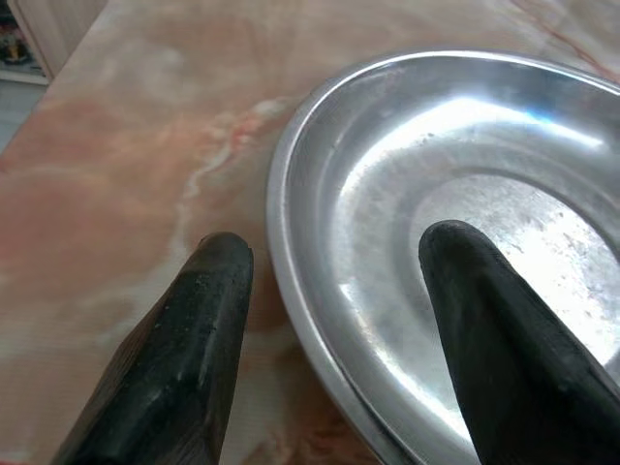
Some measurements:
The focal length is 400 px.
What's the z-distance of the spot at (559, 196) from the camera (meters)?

~0.171 meters

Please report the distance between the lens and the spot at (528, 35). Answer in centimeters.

~26.3 centimeters

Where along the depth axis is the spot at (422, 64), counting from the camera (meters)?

~0.162 meters

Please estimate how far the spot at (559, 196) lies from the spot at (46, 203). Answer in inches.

~8.0 inches

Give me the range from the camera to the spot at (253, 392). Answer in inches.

~4.3 inches

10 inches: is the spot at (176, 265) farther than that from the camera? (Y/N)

N

